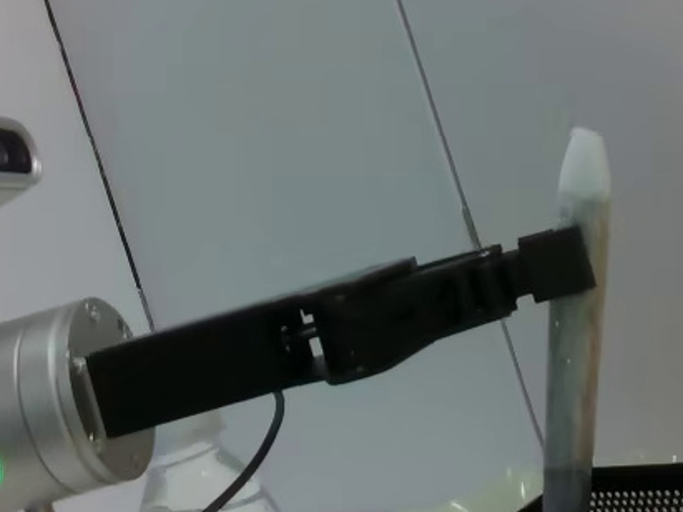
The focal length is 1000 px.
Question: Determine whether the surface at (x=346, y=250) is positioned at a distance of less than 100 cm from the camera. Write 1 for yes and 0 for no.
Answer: 1

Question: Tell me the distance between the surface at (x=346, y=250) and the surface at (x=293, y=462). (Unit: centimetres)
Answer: 21.1 cm

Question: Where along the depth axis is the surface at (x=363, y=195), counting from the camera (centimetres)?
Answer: 70.5 cm

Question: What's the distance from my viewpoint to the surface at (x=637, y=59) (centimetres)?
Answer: 52.9 cm

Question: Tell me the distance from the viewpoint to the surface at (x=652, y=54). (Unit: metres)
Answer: 0.522 m

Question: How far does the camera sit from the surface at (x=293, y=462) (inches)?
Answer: 33.1 in

